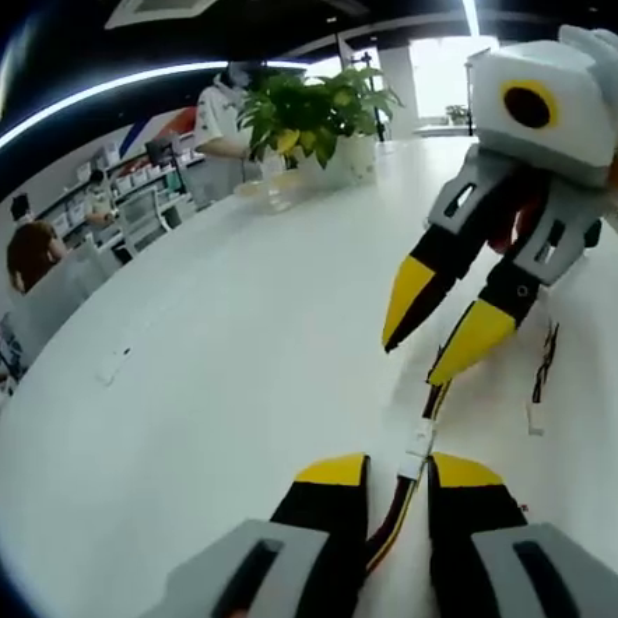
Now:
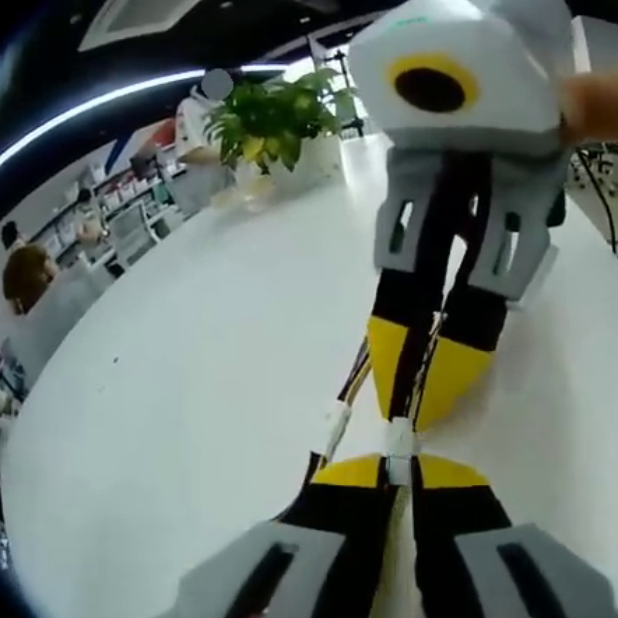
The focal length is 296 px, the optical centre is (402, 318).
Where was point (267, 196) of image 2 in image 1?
[294, 191]
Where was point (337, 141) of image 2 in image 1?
[372, 143]
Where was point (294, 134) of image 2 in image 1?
[329, 131]
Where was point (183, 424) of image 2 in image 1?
[217, 431]
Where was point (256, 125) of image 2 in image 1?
[290, 117]
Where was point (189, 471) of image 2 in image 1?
[229, 488]
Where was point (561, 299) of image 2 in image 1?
[615, 320]
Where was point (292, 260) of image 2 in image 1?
[335, 259]
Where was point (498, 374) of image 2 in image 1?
[572, 388]
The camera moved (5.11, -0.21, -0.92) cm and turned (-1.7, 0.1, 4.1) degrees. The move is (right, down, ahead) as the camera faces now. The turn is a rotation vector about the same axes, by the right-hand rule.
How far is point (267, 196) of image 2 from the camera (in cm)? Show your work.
In image 1: (294, 191)
Lens distortion: too large to triangulate
Estimated depth ≈ 60.9 cm
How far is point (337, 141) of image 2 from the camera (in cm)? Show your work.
In image 1: (372, 143)
Lens distortion: too large to triangulate
Estimated depth ≈ 59.5 cm
